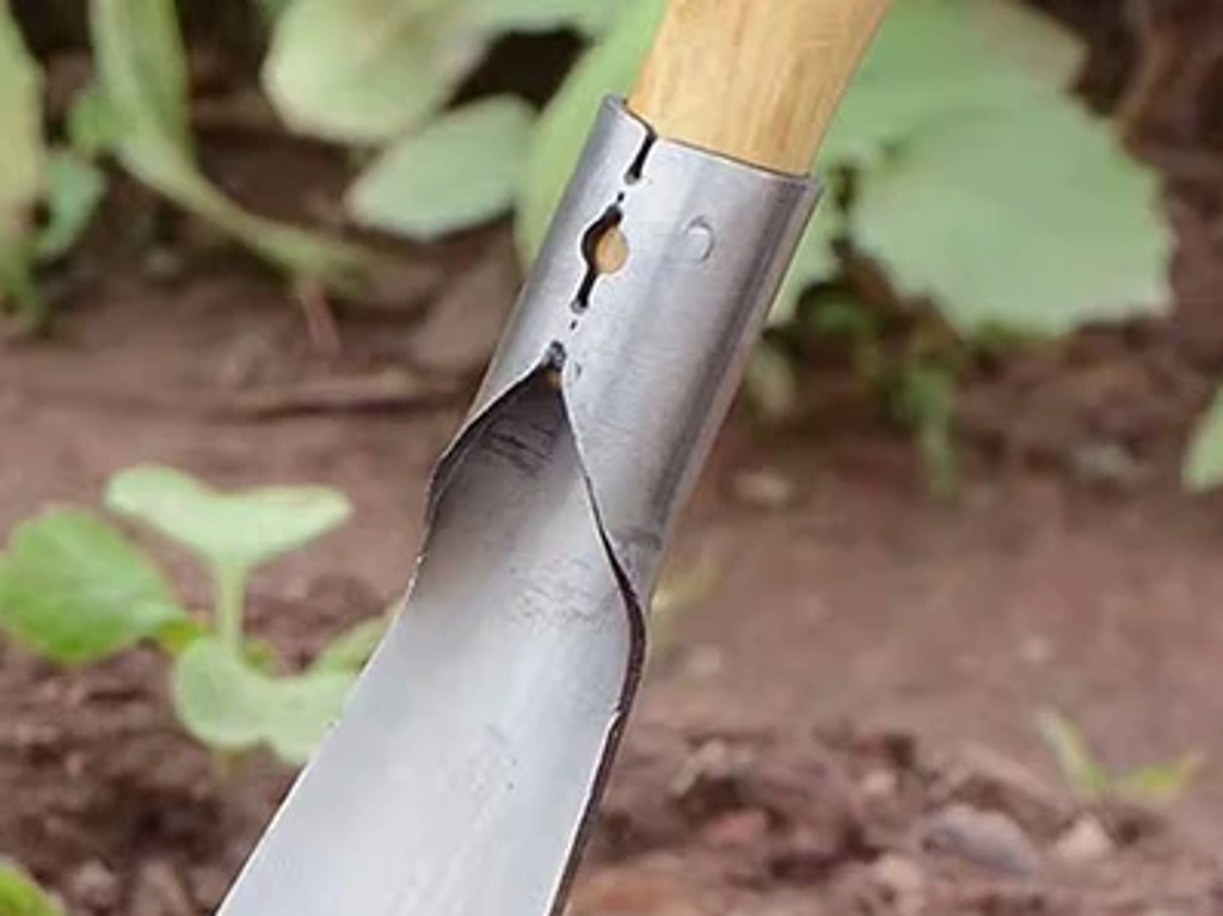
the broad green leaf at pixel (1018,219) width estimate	6.5 centimeters.
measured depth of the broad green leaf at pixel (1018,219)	101.7 centimeters.
